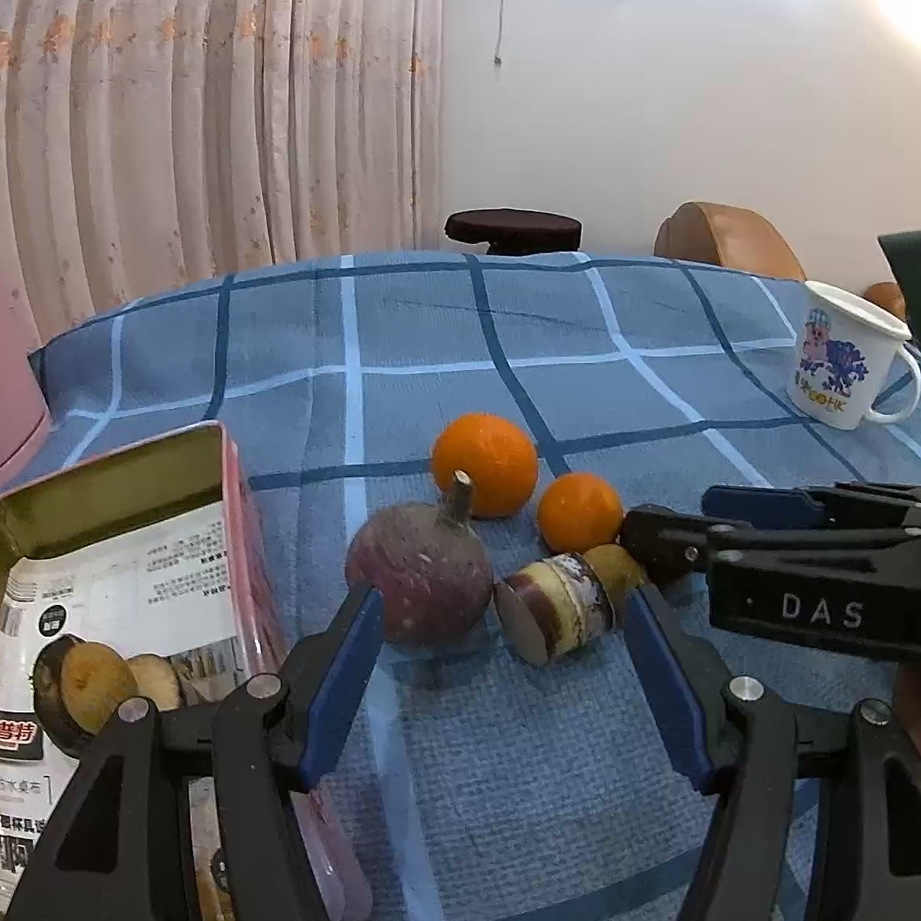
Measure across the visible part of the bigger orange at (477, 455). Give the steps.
Physical size ≈ 4.6 cm
Endpoints: (445, 429), (529, 498)
Apparent size = √((529 − 445)² + (498 − 429)²) = 109 px
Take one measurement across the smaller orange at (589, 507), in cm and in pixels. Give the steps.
Physical size ≈ 3.5 cm
Endpoints: (537, 525), (620, 498)
Apparent size = √((620 − 537)² + (525 − 498)²) = 87 px
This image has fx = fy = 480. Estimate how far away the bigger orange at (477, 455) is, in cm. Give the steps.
Depth = focal length × physical size ÷ apparent size = 480 × 4.6 ÷ 109 = 20.3 cm
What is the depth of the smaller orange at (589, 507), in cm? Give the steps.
Depth = focal length × physical size ÷ apparent size = 480 × 3.5 ÷ 87 = 19.3 cm
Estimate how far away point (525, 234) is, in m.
1.829
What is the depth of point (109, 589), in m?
0.158
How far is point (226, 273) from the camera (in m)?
1.123
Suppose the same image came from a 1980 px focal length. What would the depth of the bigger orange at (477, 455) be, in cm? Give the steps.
Depth = focal length × physical size ÷ apparent size = 1980 × 4.6 ÷ 109 = 83.6 cm
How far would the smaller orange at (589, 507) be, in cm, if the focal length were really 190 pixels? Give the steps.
Depth = focal length × physical size ÷ apparent size = 190 × 3.5 ÷ 87 = 7.6 cm
